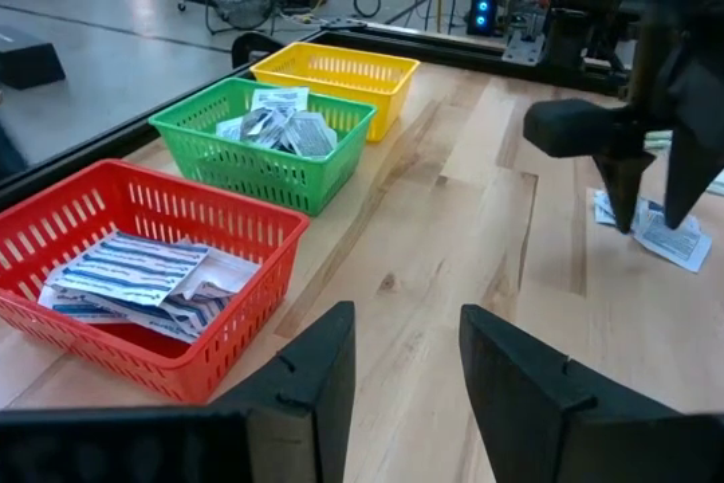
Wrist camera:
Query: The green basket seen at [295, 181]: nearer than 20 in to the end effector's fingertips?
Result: yes
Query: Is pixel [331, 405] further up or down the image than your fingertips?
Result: down
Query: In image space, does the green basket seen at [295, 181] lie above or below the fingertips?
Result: above
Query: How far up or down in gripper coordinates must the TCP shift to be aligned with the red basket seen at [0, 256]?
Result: down 1.2 in
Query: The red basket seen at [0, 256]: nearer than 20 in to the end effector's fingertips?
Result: yes
